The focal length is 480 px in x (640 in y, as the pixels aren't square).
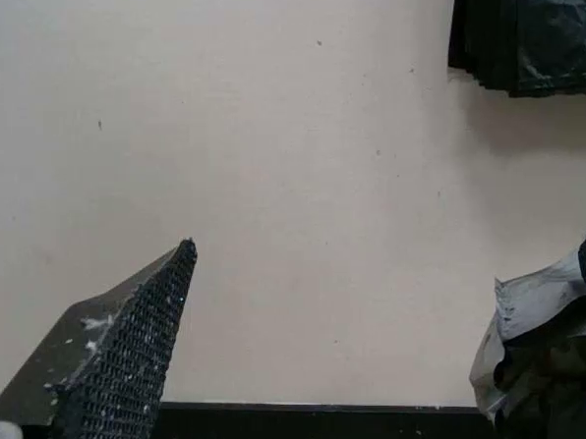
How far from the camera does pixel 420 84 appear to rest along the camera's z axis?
1.781ft

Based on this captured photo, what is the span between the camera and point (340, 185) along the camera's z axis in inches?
23.06

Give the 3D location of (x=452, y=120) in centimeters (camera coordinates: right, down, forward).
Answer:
(19.0, -8.9, 55.0)

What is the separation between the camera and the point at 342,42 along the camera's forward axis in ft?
1.771

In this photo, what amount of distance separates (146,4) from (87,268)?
0.875ft

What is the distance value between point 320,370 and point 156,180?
0.932 ft

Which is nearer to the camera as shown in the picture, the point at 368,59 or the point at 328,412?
the point at 368,59

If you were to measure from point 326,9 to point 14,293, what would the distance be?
19.28 inches

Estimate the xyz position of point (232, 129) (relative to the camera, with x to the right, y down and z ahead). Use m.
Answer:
(-0.070, -0.081, 0.580)

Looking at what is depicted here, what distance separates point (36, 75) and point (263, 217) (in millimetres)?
288

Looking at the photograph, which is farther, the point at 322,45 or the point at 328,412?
the point at 328,412

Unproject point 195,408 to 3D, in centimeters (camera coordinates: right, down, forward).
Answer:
(-13.4, 19.7, 68.9)

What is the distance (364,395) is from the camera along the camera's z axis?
665 mm

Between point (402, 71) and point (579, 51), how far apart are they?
0.186 m

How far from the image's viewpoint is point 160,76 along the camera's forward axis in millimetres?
571

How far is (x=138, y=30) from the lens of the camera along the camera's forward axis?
0.560 meters

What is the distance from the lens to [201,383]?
0.682 meters

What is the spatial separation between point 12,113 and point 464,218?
55.2 cm

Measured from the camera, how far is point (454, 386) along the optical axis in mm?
649

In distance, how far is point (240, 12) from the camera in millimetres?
542
